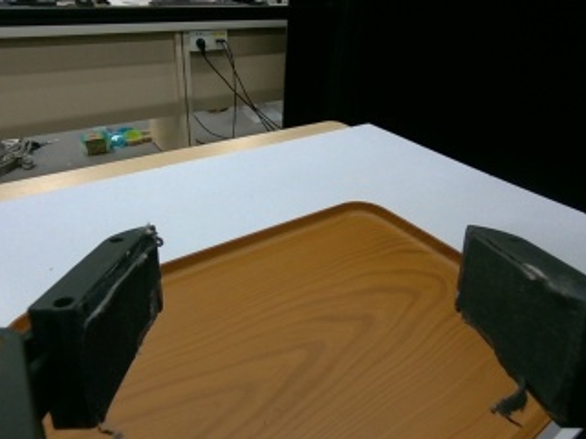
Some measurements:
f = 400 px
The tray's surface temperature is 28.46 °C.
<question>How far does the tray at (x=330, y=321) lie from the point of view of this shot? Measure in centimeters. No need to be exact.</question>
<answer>32 cm</answer>
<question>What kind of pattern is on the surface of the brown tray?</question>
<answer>Wavy wood grain</answer>
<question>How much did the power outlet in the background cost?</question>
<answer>I can't tell the outlet's price from a photo.</answer>
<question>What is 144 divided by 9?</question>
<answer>144 divided by 9 is 16.</answer>
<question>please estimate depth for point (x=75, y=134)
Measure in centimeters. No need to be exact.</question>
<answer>249 cm</answer>
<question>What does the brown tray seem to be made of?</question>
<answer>Wood, or something wood-like</answer>
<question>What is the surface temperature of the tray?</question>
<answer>28.46 °C</answer>
